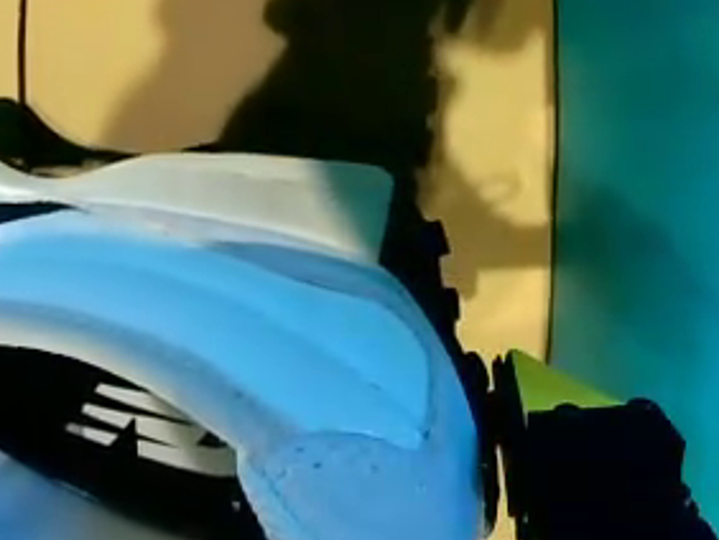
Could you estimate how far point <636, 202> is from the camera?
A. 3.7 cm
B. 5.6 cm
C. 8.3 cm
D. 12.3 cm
D.
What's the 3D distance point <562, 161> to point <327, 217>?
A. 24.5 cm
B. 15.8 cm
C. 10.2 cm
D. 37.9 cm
C.
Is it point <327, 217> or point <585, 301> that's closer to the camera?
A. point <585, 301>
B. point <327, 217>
B.
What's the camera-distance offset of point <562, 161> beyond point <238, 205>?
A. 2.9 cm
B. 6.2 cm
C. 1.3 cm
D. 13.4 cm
B.
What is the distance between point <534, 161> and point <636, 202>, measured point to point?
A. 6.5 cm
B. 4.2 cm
A.
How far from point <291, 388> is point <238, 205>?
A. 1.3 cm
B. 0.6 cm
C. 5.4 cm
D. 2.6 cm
C.
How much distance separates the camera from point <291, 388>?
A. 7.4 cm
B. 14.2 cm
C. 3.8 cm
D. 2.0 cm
A.
